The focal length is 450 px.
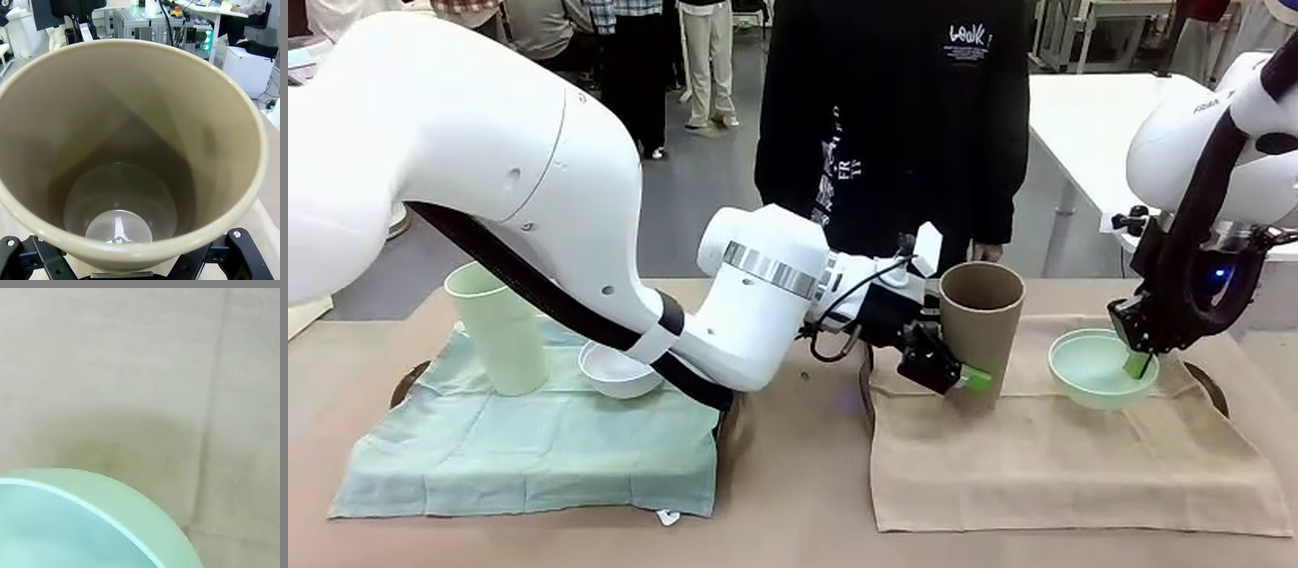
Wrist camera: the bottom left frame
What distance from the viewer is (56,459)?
20.2 centimetres

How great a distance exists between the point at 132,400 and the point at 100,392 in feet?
0.047

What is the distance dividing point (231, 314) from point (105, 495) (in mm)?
85

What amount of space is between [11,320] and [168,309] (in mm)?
70

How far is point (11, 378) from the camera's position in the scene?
0.648ft

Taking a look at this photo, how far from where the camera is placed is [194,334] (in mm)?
171

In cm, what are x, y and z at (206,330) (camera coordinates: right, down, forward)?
(2.5, -3.8, 16.9)

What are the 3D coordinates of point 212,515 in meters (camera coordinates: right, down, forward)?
(0.031, 0.038, 0.189)

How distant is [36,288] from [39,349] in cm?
2.6

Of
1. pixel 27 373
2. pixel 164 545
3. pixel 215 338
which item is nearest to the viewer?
pixel 164 545

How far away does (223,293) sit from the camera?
0.163 meters

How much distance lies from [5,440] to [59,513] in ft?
0.215

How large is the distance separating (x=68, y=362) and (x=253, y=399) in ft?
0.256

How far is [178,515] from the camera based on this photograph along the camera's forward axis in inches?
7.62

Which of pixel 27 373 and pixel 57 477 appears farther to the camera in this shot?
pixel 27 373

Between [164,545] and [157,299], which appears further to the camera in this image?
[157,299]

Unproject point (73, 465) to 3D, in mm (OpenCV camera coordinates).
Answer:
(-30, 16, 200)

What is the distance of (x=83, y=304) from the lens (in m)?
0.180

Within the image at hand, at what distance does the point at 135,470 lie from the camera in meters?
0.193

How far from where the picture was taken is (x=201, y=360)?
0.173m

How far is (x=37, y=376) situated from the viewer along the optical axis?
0.635 ft

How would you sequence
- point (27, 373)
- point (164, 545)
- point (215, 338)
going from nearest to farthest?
point (164, 545) → point (215, 338) → point (27, 373)

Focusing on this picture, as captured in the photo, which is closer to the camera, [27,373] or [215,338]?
[215,338]
